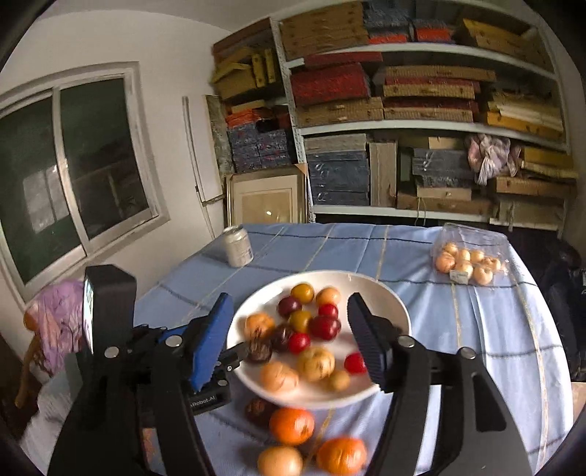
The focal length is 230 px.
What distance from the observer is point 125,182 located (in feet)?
3.63

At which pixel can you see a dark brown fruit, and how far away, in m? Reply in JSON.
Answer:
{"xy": [258, 352], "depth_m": 0.265}

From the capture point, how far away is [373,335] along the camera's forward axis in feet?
0.28

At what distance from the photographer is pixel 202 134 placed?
1.42 metres

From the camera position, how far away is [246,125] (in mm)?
1509

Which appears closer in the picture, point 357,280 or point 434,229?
point 357,280

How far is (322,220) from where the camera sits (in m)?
1.54

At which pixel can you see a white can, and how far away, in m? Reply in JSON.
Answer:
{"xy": [239, 246], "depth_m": 0.514}

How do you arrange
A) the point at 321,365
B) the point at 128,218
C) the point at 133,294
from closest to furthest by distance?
the point at 133,294 < the point at 321,365 < the point at 128,218

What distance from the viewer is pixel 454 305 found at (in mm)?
291

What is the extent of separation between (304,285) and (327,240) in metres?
0.24

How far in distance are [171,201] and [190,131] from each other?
0.52m

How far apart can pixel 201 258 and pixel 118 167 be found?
1064mm

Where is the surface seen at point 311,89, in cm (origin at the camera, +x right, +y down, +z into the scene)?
(12.0, -84.5, 104.3)

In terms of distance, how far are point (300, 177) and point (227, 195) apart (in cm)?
60.8

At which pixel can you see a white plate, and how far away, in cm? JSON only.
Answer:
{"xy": [370, 286], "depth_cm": 35.1}

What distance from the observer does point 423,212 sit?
3.669ft

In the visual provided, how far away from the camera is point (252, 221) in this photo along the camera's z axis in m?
1.57

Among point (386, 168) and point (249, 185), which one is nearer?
point (386, 168)

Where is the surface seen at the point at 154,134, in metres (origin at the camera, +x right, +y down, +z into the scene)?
(-0.865, -0.682, 1.135)
